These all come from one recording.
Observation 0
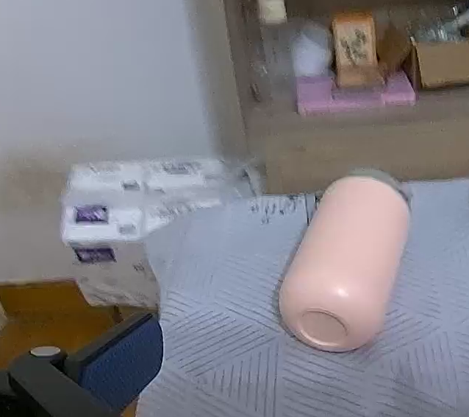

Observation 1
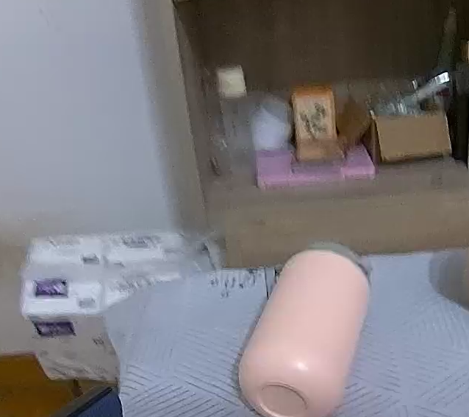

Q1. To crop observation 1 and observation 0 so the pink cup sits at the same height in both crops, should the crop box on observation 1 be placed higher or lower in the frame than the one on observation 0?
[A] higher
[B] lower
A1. B

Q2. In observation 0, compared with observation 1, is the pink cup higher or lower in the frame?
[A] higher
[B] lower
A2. A

